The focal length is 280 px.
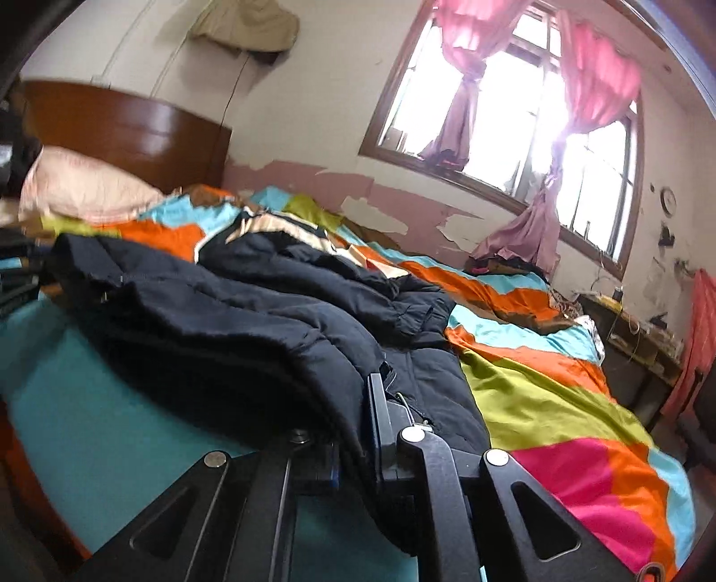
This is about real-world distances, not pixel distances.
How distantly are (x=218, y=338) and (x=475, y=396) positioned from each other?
1.067 feet

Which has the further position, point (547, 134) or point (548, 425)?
point (547, 134)

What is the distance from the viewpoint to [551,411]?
0.957 feet

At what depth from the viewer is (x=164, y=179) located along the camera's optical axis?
1045mm

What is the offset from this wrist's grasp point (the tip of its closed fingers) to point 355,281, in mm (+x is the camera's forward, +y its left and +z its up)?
(384, -4, 94)

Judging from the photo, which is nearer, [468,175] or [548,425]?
[548,425]

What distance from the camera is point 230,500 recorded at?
0.05 m

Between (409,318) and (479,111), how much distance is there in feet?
4.78

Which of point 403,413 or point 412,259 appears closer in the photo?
point 403,413

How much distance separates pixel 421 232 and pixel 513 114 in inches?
37.78

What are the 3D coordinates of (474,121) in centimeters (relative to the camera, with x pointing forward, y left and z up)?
(109.9, -64.1, 101.3)

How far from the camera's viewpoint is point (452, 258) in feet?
4.46

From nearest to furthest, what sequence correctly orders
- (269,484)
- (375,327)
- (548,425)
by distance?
(269,484)
(548,425)
(375,327)

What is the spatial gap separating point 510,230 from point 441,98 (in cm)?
85.1

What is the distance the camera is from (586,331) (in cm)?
74.0

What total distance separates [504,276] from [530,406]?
96.2 cm

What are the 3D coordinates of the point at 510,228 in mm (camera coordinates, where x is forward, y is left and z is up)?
(1210, -813, 434)

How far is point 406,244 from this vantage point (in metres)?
1.40

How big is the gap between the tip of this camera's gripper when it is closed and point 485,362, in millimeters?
327

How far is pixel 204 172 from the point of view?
130.1 centimetres

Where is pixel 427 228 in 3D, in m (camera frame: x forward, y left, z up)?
(1.354, -0.386, 0.434)

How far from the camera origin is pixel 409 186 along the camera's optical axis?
131.9cm

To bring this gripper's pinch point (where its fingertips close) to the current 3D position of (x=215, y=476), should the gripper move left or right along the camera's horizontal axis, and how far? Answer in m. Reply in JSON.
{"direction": "left", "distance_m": 0.036}

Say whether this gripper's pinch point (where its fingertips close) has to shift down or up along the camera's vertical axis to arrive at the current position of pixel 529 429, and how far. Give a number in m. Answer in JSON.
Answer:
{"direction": "down", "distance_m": 0.108}

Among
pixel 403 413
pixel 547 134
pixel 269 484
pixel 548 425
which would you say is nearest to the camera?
pixel 269 484

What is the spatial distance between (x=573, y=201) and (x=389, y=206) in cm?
117.4

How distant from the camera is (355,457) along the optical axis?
7.7 centimetres
